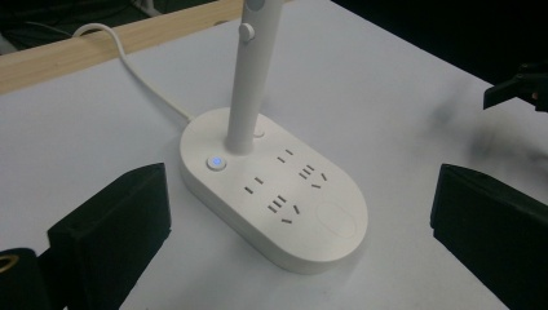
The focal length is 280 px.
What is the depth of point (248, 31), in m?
0.156
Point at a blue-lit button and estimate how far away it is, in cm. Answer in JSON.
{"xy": [215, 160], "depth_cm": 23.1}
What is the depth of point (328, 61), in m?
0.433
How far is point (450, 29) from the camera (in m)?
0.590
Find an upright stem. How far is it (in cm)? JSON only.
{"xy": [250, 84], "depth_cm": 18.7}
